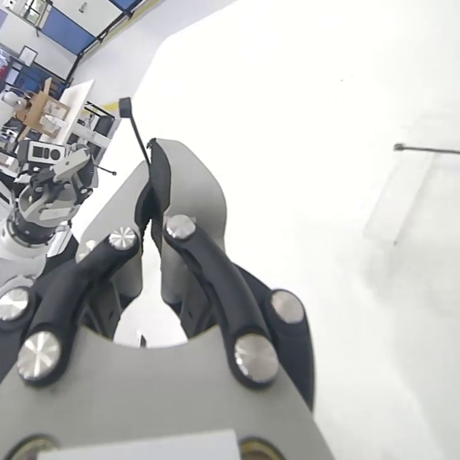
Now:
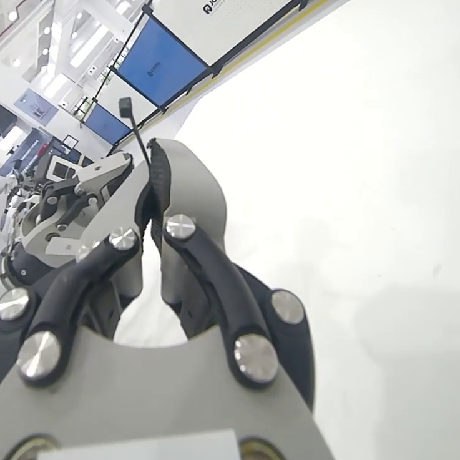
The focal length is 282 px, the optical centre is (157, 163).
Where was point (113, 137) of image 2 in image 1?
[77, 45]
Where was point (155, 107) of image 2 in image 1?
[120, 10]
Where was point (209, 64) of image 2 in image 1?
out of view
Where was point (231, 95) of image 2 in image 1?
[190, 52]
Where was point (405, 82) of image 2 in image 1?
[304, 99]
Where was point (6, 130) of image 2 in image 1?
out of view
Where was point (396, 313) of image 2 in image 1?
[258, 264]
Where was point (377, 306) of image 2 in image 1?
[251, 260]
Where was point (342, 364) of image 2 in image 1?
hidden
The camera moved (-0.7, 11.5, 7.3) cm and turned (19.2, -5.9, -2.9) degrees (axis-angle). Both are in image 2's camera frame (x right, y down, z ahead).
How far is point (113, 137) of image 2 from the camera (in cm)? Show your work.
Match in image 1: (77, 45)
Lens distortion: small
Corrected for the turn = (77, 45) rotated by (-19.2, 5.9, 2.9) degrees = (116, 144)
Disparity in y = 144 − 137 = 7 px, too small to triangulate
Depth ≈ 556.6 cm
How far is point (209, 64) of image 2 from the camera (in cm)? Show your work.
Match in image 1: out of view, so can't triangulate
Depth ≈ 326.6 cm
